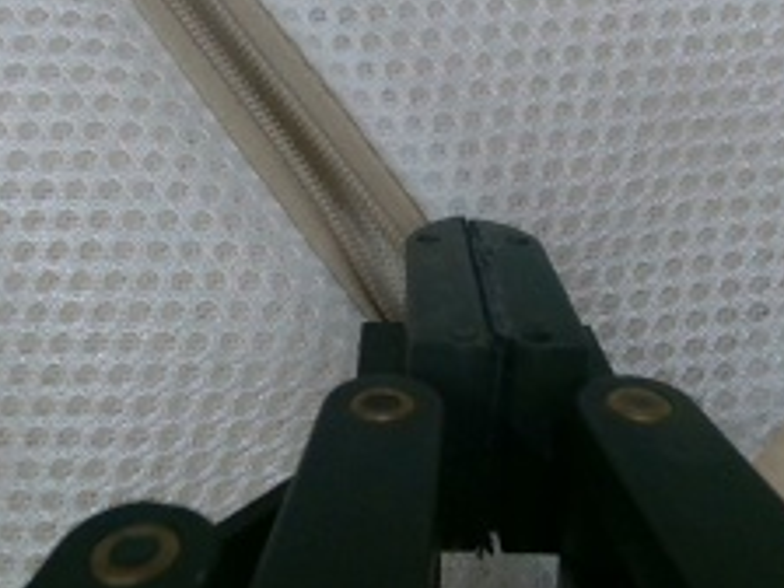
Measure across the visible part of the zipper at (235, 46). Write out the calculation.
True size ≈ 1.4 cm
Endpoints: (190, 81), (273, 18)
Apparent size = sqrt((273 - 190)^2 + (81 - 18)^2) = 104 px
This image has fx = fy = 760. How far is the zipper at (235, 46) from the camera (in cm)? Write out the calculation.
Distance from the camera = focal length * true size / apparent size = 760 * 1.4 / 104 = 10.2 cm
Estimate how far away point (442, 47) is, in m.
0.10
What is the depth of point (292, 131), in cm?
10.2
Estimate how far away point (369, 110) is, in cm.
10.2
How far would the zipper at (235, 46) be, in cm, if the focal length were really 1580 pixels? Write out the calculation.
Distance from the camera = focal length * true size / apparent size = 1580 * 1.4 / 104 = 21.3 cm
